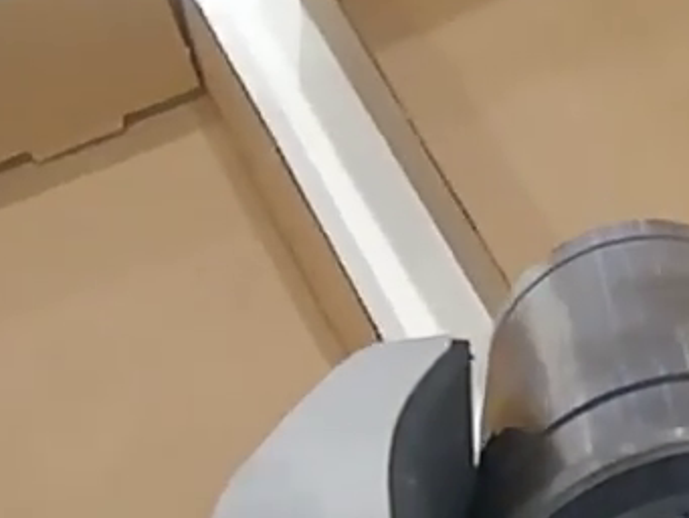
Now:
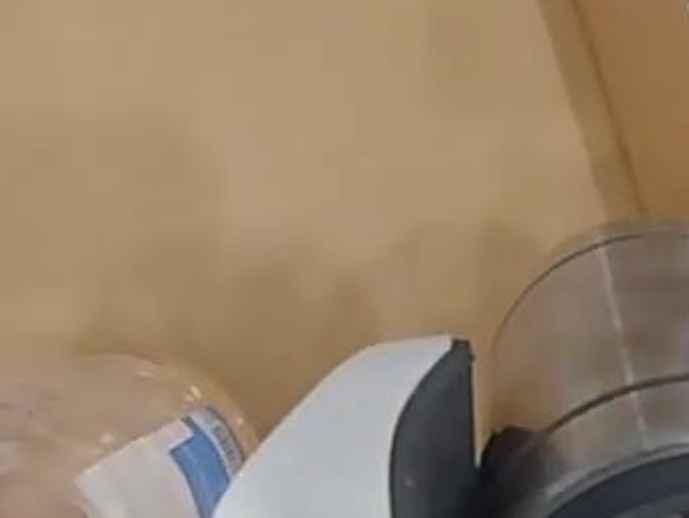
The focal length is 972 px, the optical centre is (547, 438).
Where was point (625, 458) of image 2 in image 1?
moved
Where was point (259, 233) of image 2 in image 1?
out of view
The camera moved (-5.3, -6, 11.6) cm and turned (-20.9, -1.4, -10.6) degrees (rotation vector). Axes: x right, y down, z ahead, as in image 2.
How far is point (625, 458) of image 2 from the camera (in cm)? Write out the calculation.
In image 1: it moved, so can't triangulate
Depth ≈ 10.6 cm
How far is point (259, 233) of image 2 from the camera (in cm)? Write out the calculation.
In image 1: out of view, so can't triangulate
Depth ≈ 23.4 cm
